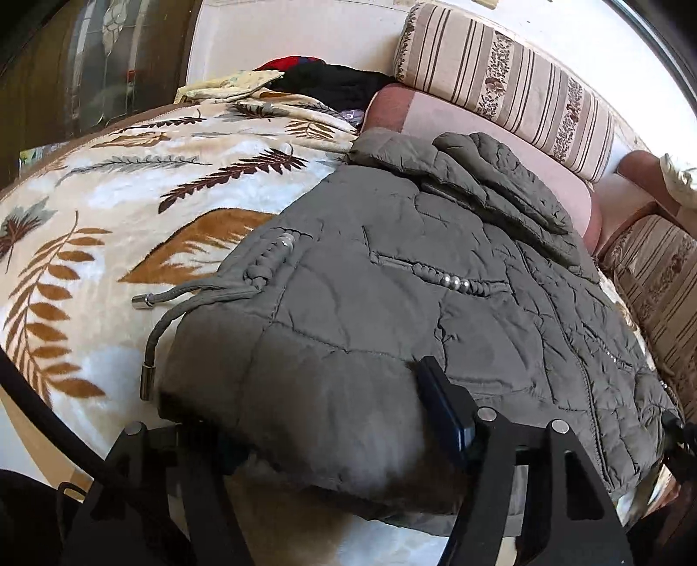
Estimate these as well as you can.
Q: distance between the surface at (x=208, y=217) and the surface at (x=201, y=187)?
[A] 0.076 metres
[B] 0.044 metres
A
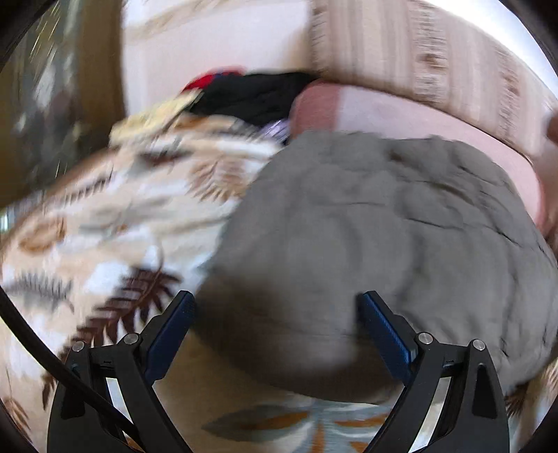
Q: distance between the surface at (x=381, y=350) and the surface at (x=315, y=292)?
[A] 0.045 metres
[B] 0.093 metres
A
